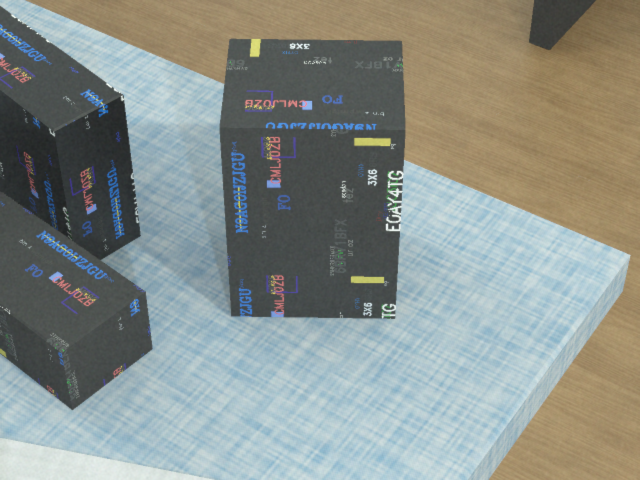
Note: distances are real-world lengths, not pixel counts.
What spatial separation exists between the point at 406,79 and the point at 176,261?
52.60 inches

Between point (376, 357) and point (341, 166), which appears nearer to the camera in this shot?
point (341, 166)

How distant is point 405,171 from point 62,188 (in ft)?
0.60

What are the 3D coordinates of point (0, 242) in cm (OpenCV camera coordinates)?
(-14.2, 0.1, 61.4)

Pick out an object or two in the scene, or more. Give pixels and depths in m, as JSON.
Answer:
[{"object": "box", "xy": [313, 176], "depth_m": 0.574}]

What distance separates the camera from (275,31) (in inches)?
80.55

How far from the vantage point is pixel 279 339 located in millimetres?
624

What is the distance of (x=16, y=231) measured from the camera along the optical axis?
2.032 feet

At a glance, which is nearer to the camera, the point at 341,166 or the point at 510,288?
the point at 341,166

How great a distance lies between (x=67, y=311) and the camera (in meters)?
0.58

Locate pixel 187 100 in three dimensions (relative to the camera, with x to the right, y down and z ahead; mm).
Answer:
(-72, -76, 751)

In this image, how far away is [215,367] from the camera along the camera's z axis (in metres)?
0.61

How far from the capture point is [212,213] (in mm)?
685

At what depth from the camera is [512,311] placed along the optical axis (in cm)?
63.7

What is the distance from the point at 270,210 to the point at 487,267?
0.12 m

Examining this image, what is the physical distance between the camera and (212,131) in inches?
28.81

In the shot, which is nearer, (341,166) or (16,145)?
(341,166)

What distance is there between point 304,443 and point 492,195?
1231mm
